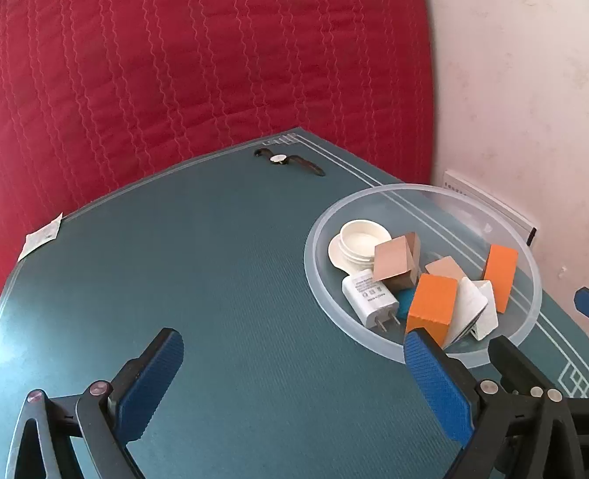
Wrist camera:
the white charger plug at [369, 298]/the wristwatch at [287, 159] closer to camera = the white charger plug
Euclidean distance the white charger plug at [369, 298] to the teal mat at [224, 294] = 14 centimetres
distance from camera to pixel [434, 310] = 16 centimetres
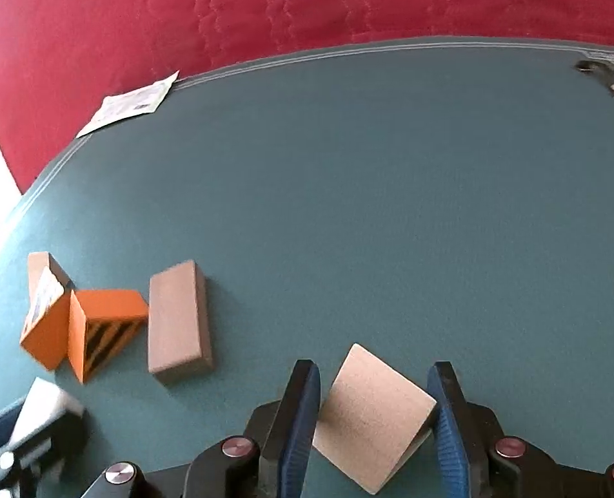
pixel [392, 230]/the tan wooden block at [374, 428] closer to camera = the tan wooden block at [374, 428]
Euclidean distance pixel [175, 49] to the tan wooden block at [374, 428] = 57 centimetres
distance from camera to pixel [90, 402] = 17 centimetres
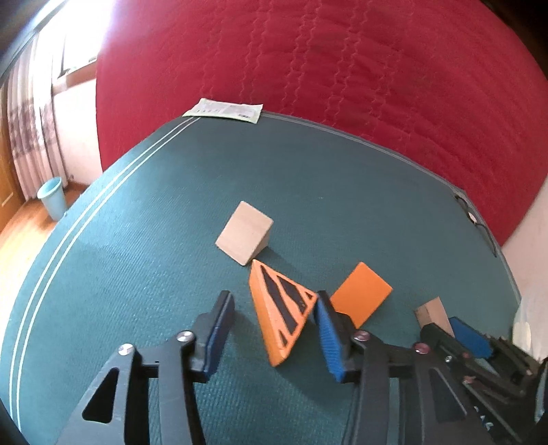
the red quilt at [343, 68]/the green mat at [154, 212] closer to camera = the green mat
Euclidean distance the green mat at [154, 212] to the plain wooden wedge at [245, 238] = 9 centimetres
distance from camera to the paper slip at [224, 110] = 36 centimetres
